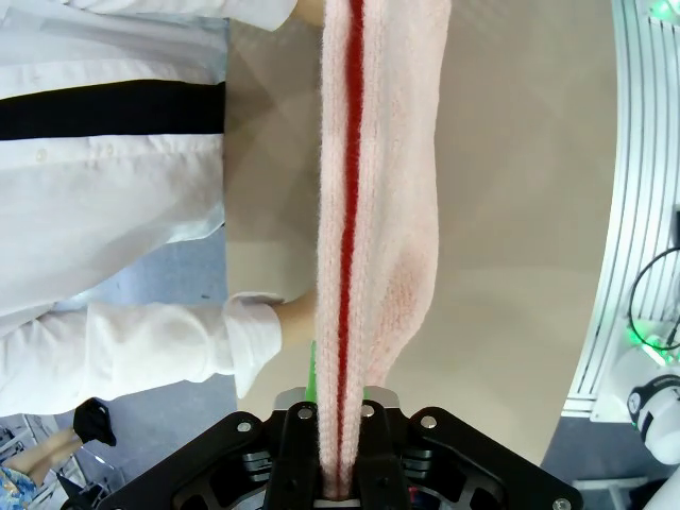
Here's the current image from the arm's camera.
<question>Estimate how far the spot at pixel (193, 387) lies from the spot at pixel (172, 302) in the physical scene.</question>
<answer>0.50 metres</answer>
<question>Estimate how far the spot at pixel (214, 402) lies from the spot at pixel (641, 389) in the physical scene.</question>
<answer>1.94 metres</answer>
<question>Estimate how far the spot at pixel (515, 385) lies from the spot at pixel (228, 384) in the physical scene.</question>
<answer>1.61 metres</answer>
<question>how much behind the spot at pixel (641, 389) is the spot at pixel (228, 384)</question>
<answer>1.35 metres</answer>
<question>depth of the spot at pixel (214, 402)</question>
<answer>1.92 metres</answer>
<question>Estimate depth: the spot at pixel (193, 387).</question>
<answer>1.94 metres</answer>
<question>The spot at pixel (172, 302) or the spot at pixel (515, 385), farther from camera?</question>
<answer>The spot at pixel (172, 302)</answer>
<question>Range to the spot at pixel (513, 335)?</question>
<answer>0.53 metres</answer>
